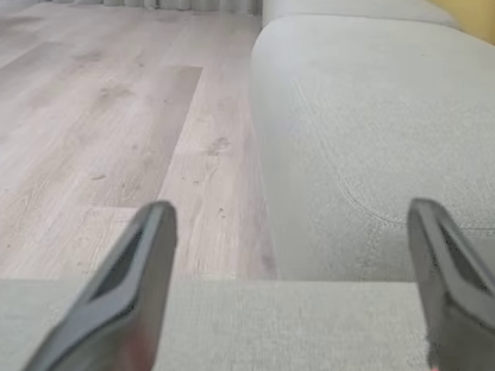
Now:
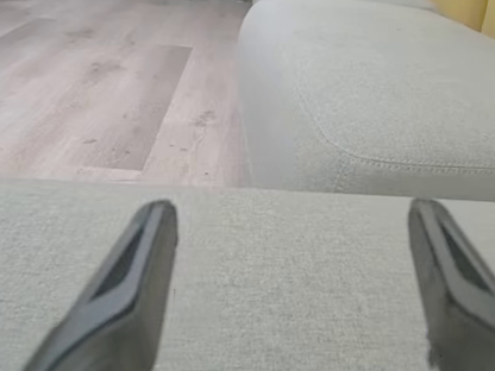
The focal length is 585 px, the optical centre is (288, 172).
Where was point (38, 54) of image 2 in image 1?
[46, 81]
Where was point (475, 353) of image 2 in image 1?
on the gripper
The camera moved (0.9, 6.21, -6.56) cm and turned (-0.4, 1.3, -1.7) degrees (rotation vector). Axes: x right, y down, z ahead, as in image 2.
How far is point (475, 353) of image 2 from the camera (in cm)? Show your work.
In image 1: it moves with the camera, so can't triangulate
Depth by eye ~ 8.0 cm
